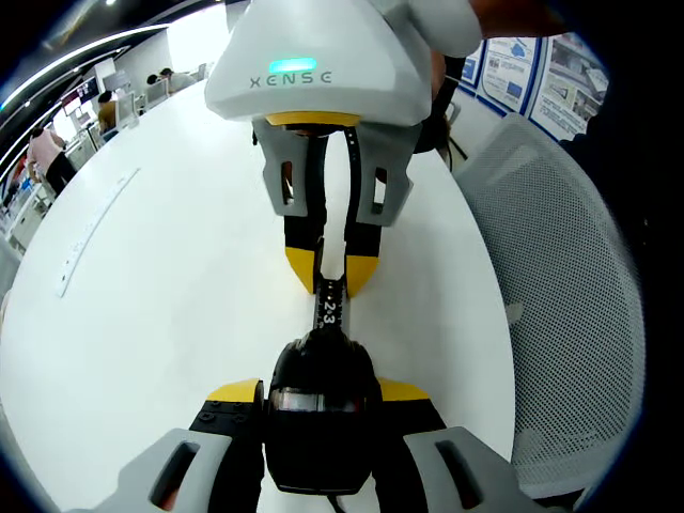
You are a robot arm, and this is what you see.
Operator: Work out how far the blade seen at column 327, row 312 is from the camera's viewpoint. A rough figure will do.
Robot: Approx. 16 centimeters.
Operator: What's the z-distance of the spot at column 261, row 127 from the camera? A rough figure will do.
Robot: Approx. 10 centimeters.
Operator: For the tape measure seen at column 321, row 428 and the spot at column 158, row 386, whose distance to the camera is larger?
Robot: The spot at column 158, row 386.
